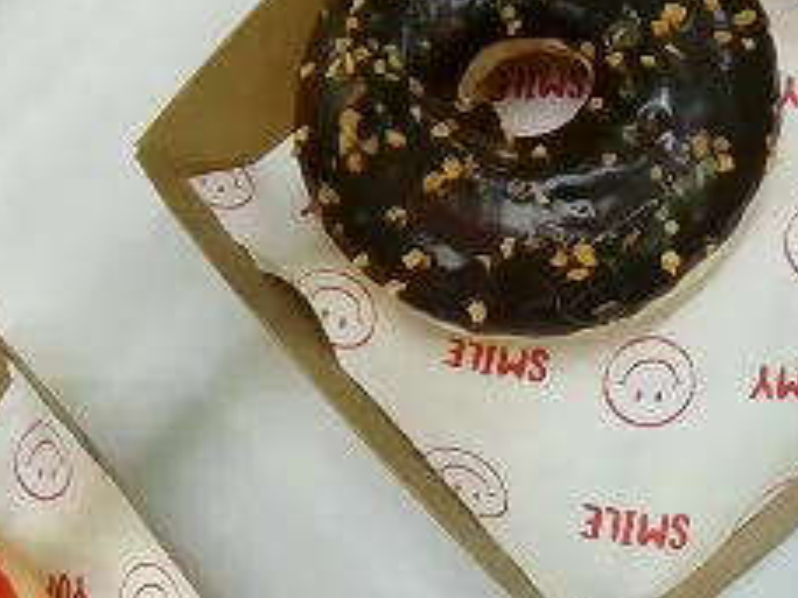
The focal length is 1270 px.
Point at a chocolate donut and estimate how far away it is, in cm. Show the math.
Position in the image: (558, 229)
Endpoints: (299, 104), (775, 104)
Size in the image = 775 - 299 = 476 px
Real size: about 8.9 cm
Depth = focal length * real size / size in the image = 1270 * 8.9 / 476 = 23.7 cm
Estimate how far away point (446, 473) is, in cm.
23.3
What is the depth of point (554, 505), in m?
0.23
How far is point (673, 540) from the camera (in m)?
0.23
